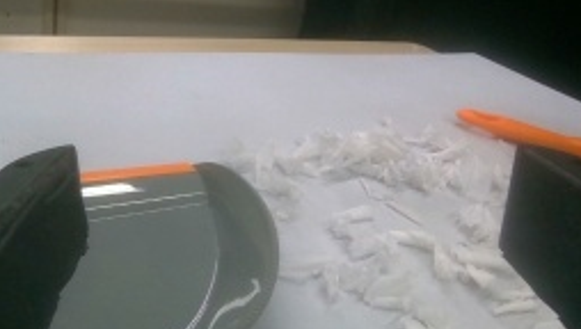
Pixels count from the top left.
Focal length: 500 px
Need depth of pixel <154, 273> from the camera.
About 0.214 m from the camera.
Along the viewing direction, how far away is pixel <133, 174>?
Estimated at 0.266 m.
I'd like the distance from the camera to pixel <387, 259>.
Close to 0.267 m.
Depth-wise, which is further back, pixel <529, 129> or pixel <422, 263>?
Pixel <529, 129>.
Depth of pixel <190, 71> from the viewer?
The camera is 0.420 m from pixel <190, 71>.
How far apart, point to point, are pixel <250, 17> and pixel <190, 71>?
Approximately 1.364 m.
